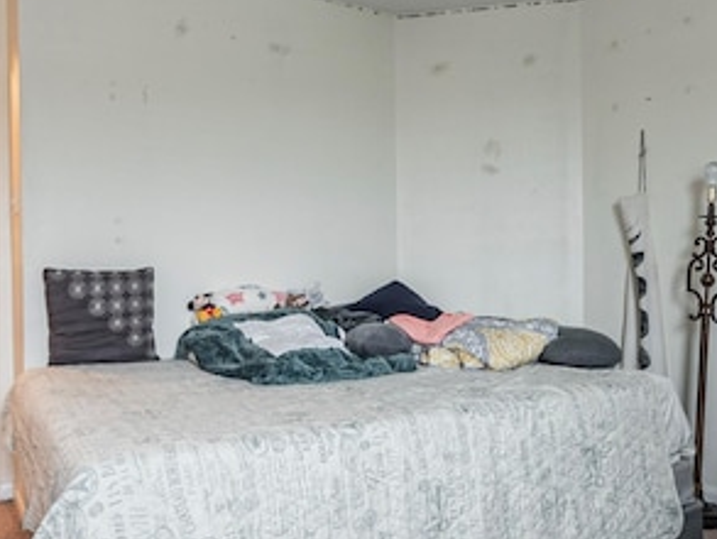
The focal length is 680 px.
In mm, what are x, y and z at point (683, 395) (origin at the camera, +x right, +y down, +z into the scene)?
(1507, 587, 3212)

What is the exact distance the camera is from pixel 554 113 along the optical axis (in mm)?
3675

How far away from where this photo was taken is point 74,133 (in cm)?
288

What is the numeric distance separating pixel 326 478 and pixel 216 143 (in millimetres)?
2095

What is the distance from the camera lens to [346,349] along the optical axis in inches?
102

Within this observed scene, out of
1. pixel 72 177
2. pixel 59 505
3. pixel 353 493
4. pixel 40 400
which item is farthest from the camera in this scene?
pixel 72 177

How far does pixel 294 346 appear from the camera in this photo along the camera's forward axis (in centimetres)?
252

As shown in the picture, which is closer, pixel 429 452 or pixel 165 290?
pixel 429 452

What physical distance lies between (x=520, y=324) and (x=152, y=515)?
5.74ft

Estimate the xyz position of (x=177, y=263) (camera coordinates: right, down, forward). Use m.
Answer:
(-0.85, -0.03, 3.13)

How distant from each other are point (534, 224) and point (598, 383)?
5.40 ft

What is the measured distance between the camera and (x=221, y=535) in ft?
4.70

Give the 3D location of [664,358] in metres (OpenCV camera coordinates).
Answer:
(1.42, 0.42, 3.21)

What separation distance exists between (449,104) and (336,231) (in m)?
0.99

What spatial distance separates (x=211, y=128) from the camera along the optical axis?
3245 millimetres

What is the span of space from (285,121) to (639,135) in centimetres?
176

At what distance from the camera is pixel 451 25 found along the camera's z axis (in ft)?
12.7

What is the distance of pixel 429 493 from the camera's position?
1.73 metres

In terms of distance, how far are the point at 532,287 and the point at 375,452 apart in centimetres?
225

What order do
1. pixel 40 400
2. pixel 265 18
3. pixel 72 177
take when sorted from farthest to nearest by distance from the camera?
pixel 265 18, pixel 72 177, pixel 40 400

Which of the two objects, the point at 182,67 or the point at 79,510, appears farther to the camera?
the point at 182,67

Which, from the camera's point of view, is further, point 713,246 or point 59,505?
point 713,246

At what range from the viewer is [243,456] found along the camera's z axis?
4.92 feet
